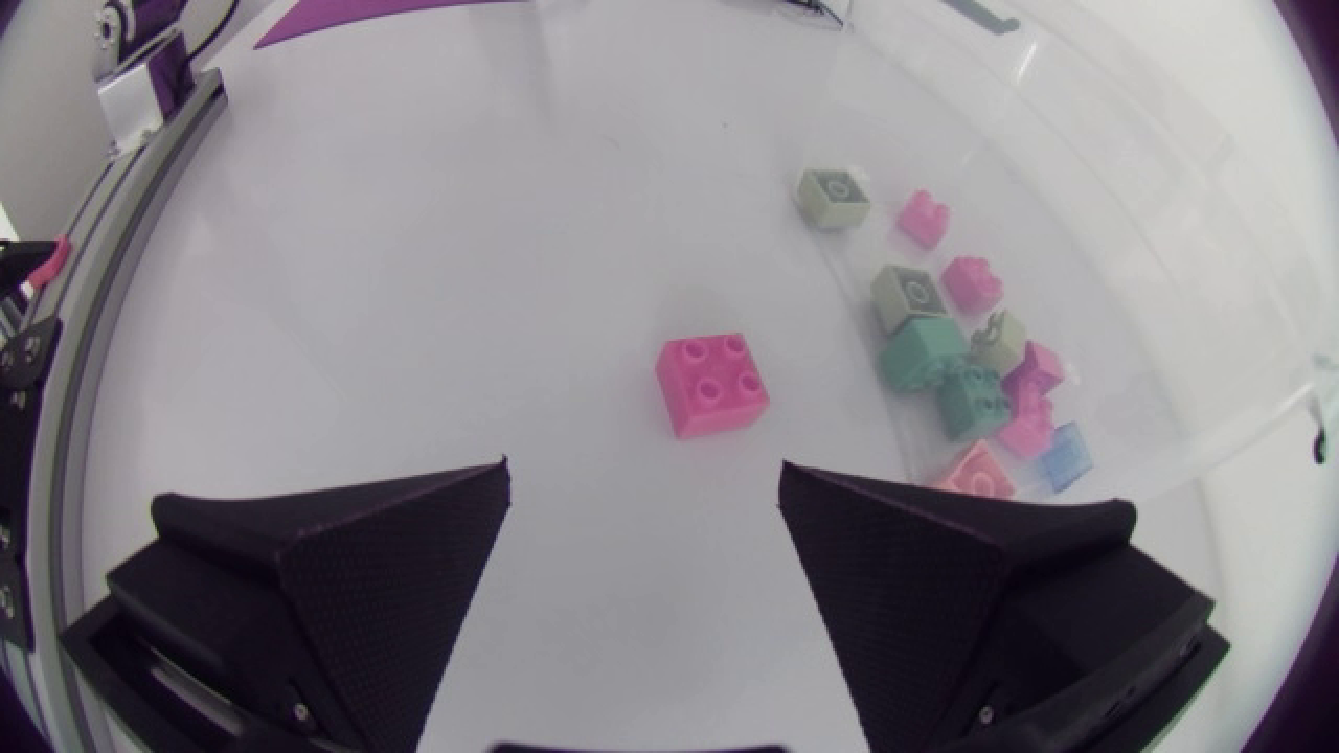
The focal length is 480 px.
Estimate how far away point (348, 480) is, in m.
0.14
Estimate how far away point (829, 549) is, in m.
0.08
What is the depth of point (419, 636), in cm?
6.0
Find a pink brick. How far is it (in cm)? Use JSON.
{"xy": [718, 400], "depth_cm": 16.0}
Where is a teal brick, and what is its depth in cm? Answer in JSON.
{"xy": [927, 346], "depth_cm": 18.0}
